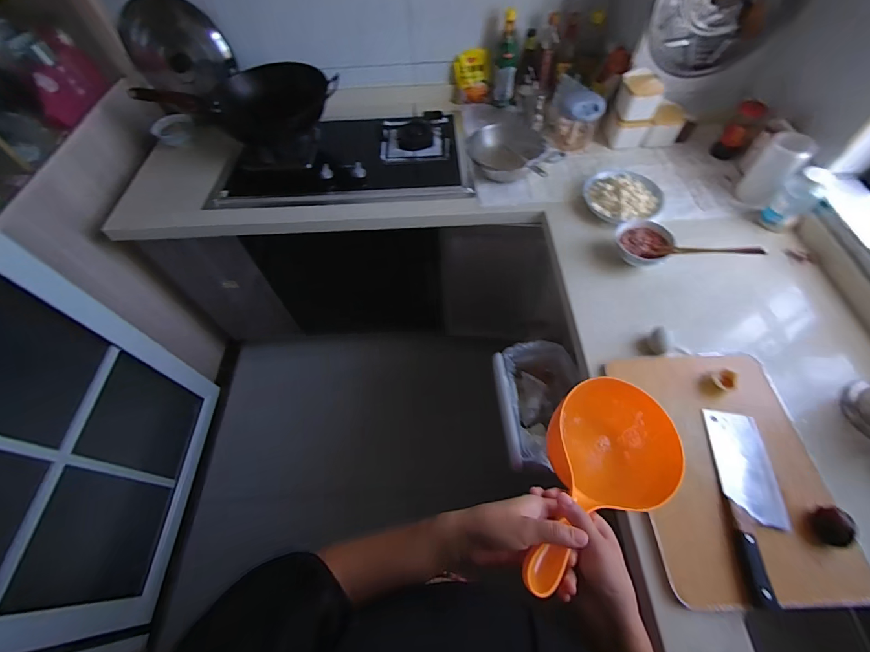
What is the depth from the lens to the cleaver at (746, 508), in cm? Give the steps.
Edge pixels: (726, 412), (777, 607)
Physical span parallel to the image plane ≈ 32.3 cm
Apparent span = √((777 − 726)² + (607 − 412)²) = 202 px
Focal length ≈ 370 px
Depth = focal length × physical span ÷ apparent span = 370 × 32.3 ÷ 202 = 59.2 cm
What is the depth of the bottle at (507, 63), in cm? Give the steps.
Edge pixels: (513, 8), (500, 107)
Physical span parallel to the image plane ≈ 31.8 cm
Apparent span = √((513 − 500)² + (107 − 8)²) = 100 px
Depth = focal length × physical span ÷ apparent span = 370 × 31.8 ÷ 100 = 117.7 cm
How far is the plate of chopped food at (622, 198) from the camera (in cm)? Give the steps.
Edge pixels: (582, 197), (663, 197)
Physical span parallel to the image plane ≈ 20.7 cm
Apparent span = 663 − 582 = 81 px
Depth = focal length × physical span ÷ apparent span = 370 × 20.7 ÷ 81 = 94.6 cm
